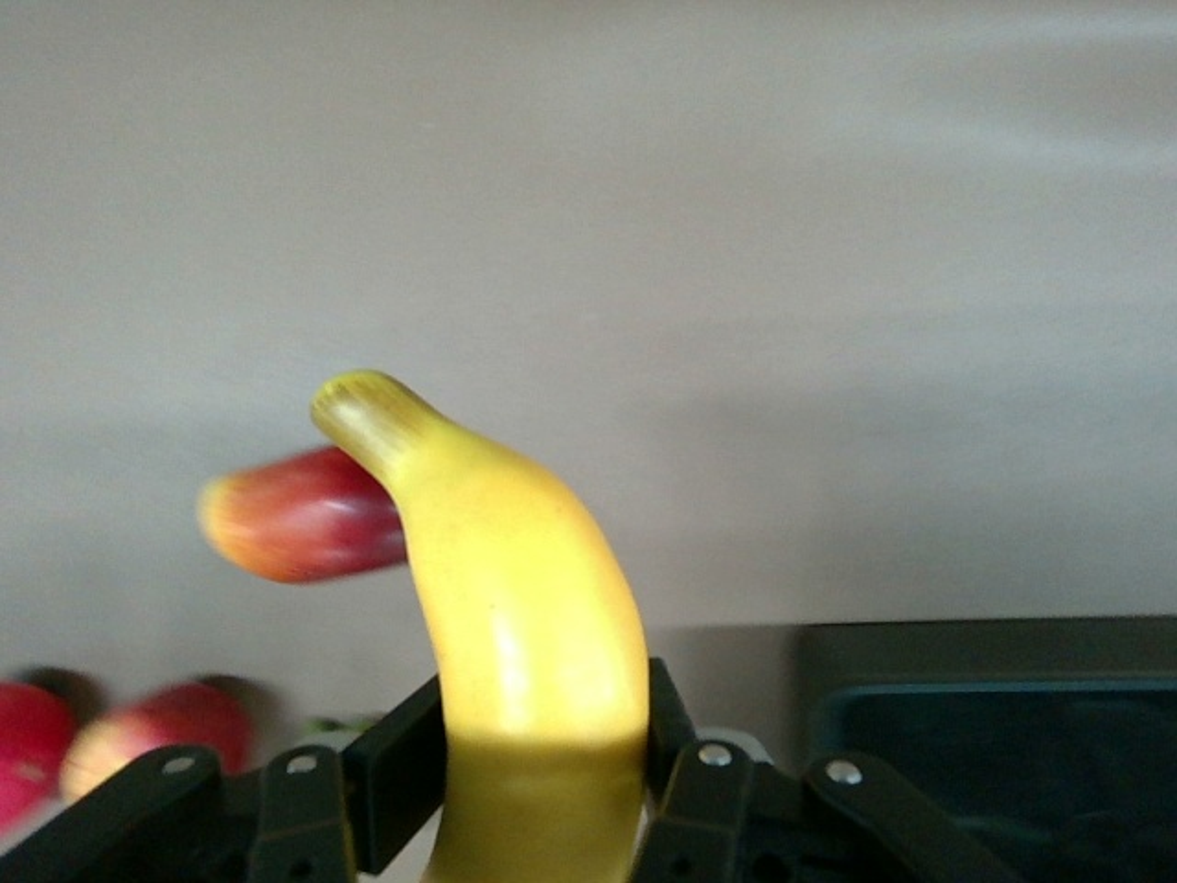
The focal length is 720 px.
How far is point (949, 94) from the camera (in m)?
0.344
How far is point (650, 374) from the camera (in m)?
0.362
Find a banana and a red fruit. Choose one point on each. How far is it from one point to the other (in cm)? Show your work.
Banana: at (534, 624), depth ≈ 12.3 cm
Red fruit: at (308, 516), depth ≈ 32.0 cm
Offset across the image ≈ 11.9 cm
Depth offset = 32.0 - 12.3 = 19.7 cm
Total distance = √(offset across the image² + depth offset²) = √(11.9² + 19.7²) = 23.0 cm
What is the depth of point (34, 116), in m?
0.375
